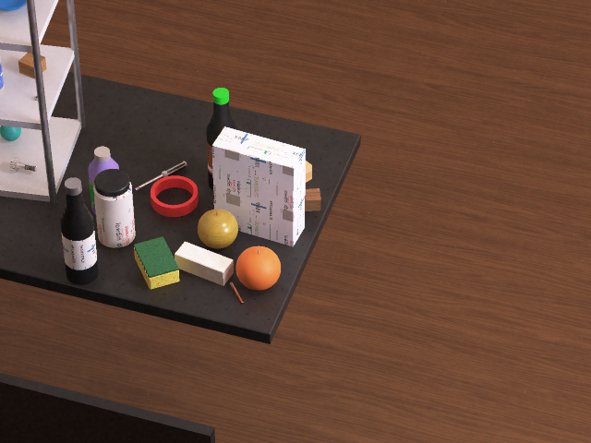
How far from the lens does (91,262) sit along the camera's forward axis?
3.489 metres

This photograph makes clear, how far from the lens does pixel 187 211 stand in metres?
3.651

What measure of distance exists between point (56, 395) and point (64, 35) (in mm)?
2381

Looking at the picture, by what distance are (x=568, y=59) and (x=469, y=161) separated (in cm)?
53.1

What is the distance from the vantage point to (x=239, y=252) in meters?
3.580

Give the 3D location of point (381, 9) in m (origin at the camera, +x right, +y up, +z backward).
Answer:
(0.251, 0.617, -5.495)

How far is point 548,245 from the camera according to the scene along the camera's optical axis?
4797mm

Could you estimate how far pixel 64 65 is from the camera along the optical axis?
3660mm

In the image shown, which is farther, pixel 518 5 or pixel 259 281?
pixel 518 5

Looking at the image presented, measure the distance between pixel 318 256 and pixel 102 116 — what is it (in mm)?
1054

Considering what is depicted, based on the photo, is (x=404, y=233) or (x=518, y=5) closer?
(x=404, y=233)

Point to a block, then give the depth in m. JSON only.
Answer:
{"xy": [204, 263], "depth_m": 3.505}

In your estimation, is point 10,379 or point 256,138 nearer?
point 10,379

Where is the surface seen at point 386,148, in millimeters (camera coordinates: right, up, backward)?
(244, 197, -5060)

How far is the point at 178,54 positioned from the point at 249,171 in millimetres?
1895

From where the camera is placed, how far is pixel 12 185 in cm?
368.8

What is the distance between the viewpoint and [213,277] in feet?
11.519

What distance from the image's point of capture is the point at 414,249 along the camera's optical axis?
4.783 meters
